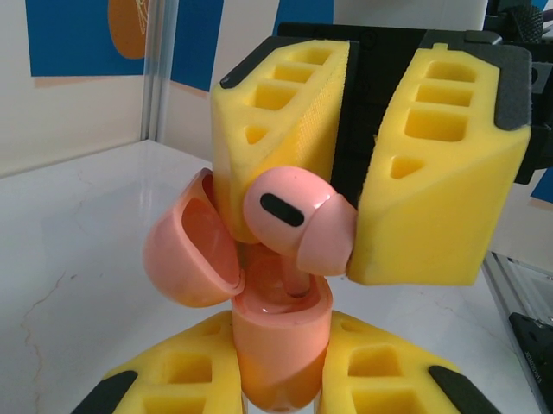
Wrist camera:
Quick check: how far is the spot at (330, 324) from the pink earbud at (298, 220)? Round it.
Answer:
That's roughly 3 centimetres.
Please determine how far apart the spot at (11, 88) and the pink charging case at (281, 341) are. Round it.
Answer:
The distance is about 59 centimetres.
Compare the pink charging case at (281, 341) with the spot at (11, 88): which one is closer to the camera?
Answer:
The closer one is the pink charging case at (281, 341).
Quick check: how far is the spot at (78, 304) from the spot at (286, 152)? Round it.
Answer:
Around 33 centimetres.
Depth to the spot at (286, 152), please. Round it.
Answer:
The spot at (286, 152) sits about 7 centimetres away.
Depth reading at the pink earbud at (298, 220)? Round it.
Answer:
Its depth is about 5 centimetres.
